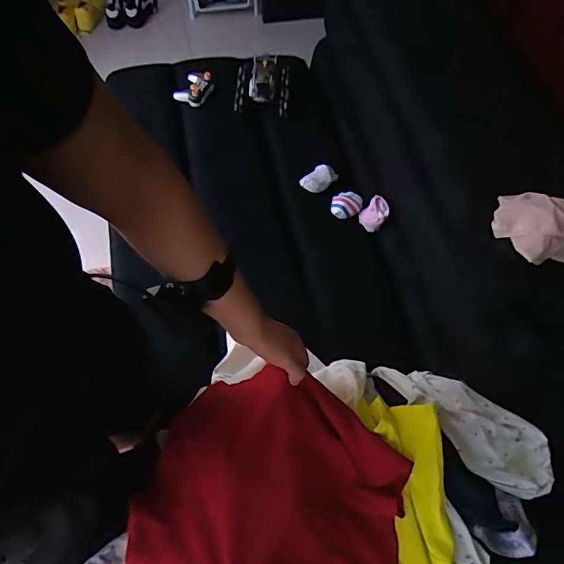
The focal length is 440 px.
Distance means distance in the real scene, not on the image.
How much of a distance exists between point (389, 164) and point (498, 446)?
778 millimetres

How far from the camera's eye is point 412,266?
103.6cm

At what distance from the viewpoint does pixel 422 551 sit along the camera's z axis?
0.593 m

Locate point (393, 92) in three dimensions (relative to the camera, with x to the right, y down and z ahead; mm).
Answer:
(288, -490, 1144)

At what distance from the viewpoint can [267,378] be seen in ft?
2.143

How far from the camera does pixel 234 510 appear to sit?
0.595 meters

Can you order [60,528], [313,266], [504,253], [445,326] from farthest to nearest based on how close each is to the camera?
[313,266] → [445,326] → [504,253] → [60,528]

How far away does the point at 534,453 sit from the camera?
2.158ft

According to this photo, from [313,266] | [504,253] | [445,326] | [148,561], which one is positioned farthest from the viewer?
[313,266]

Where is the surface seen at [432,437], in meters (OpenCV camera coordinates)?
(0.212, 0.220, 0.625)

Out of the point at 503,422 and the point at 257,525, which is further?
the point at 503,422

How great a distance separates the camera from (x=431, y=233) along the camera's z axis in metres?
1.001

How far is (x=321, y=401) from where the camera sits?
62.0cm

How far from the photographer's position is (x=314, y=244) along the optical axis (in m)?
1.161

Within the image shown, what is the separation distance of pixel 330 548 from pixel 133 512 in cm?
26.8

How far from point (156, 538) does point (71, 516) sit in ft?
0.475

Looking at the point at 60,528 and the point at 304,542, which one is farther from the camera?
the point at 304,542

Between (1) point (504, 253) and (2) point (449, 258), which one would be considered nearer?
(1) point (504, 253)

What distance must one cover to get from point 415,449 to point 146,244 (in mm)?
462

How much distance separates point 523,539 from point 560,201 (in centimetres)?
55.8

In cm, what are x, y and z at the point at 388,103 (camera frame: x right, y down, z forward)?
(28.0, -47.1, 116.4)

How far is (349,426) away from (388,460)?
0.073 metres

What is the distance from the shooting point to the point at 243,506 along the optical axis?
1.956ft
